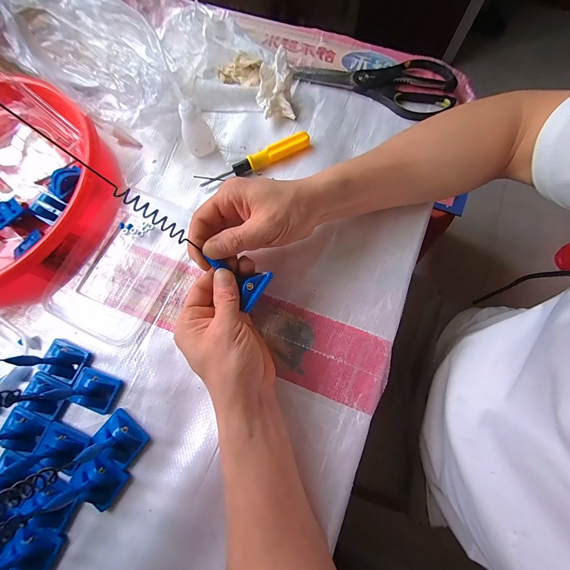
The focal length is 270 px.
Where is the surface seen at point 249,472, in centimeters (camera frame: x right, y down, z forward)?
(-2.7, 14.1, 20.0)

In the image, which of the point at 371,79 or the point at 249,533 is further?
the point at 371,79

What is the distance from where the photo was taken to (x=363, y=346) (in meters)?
0.27

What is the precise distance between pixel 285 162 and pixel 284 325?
0.20 metres

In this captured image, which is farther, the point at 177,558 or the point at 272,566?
the point at 177,558

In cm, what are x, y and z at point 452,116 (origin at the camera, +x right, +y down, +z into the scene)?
(17.0, -17.1, 27.1)

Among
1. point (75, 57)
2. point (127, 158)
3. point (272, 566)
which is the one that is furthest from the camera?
point (75, 57)

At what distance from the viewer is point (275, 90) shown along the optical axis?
338 mm

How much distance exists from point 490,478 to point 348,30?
6.292ft

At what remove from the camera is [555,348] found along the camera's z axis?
0.22m

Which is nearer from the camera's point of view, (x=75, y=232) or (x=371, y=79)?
(x=75, y=232)

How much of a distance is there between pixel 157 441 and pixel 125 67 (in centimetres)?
42.1

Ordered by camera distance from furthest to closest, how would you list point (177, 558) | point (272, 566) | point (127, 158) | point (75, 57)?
1. point (75, 57)
2. point (127, 158)
3. point (177, 558)
4. point (272, 566)

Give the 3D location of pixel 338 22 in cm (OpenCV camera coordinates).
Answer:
(28.1, -137.9, 139.7)

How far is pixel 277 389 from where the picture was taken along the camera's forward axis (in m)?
0.26

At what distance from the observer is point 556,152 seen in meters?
0.23

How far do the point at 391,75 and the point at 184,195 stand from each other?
0.32m

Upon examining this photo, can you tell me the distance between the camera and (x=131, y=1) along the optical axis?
0.39m

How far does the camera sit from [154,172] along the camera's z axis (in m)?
0.34

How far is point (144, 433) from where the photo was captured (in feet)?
0.85

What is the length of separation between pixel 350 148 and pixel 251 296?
239 millimetres

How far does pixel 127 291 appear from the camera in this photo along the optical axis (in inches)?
11.76

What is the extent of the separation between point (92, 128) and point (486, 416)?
0.55m
